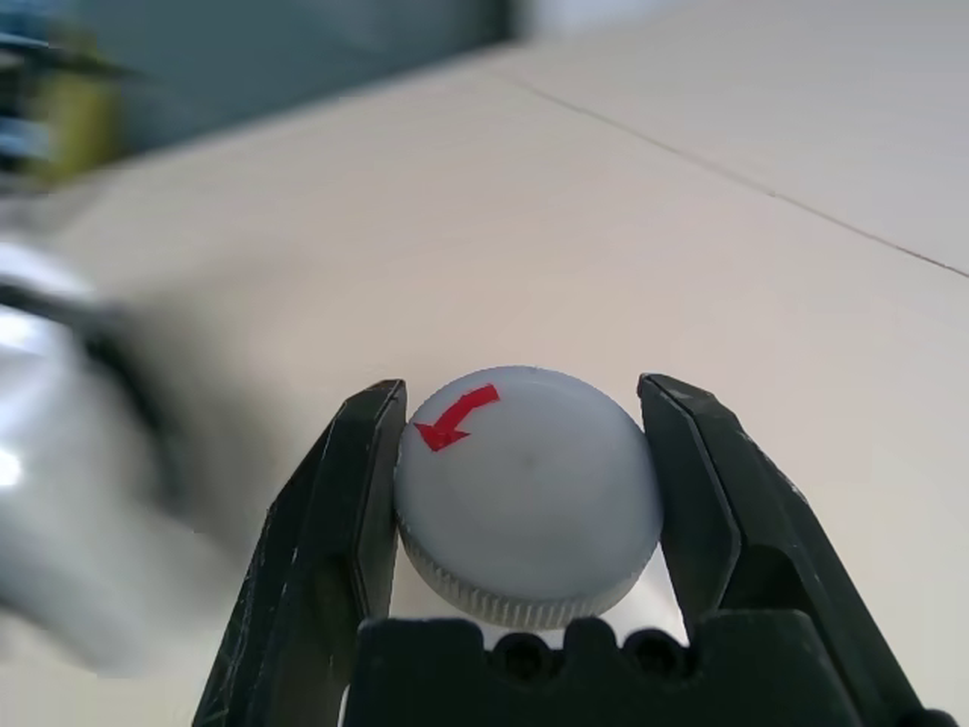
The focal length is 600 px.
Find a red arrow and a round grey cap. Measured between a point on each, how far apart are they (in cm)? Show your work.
Red arrow: pixel (456, 418), depth ≈ 11.4 cm
Round grey cap: pixel (532, 509), depth ≈ 10.1 cm
Offset in the image plane ≈ 1.9 cm
Depth offset = 11.4 − 10.1 = 1.3 cm
Straight-line distance = √(offset in the image plane² + depth offset²) = √(1.9² + 1.3²) = 2.3 cm
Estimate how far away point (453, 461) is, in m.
0.109
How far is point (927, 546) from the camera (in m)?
0.260
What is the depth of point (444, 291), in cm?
43.0
